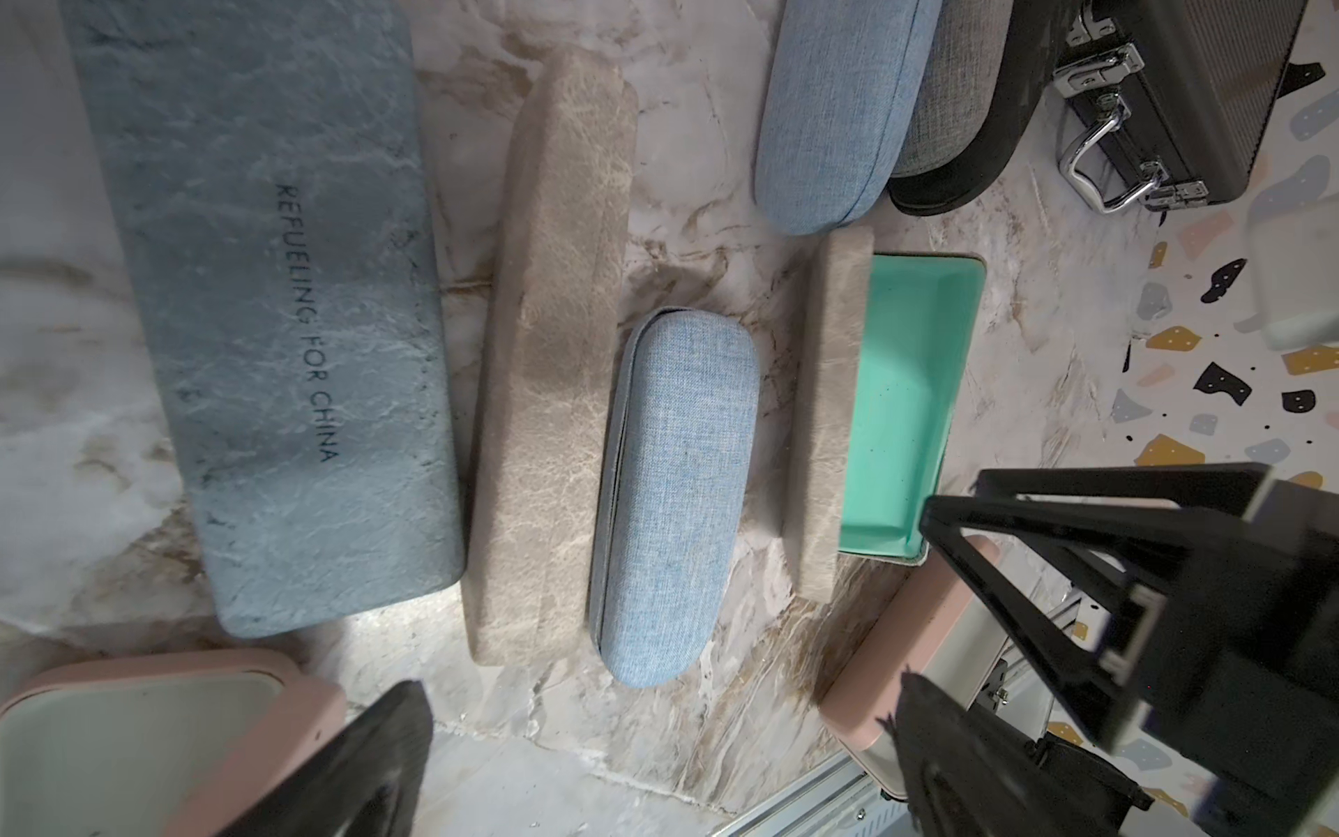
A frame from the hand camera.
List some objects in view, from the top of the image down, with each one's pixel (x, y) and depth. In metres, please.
1. blue-gray rectangular case: [262, 169], 0.113 m
2. blue fabric glasses case: [681, 434], 0.188 m

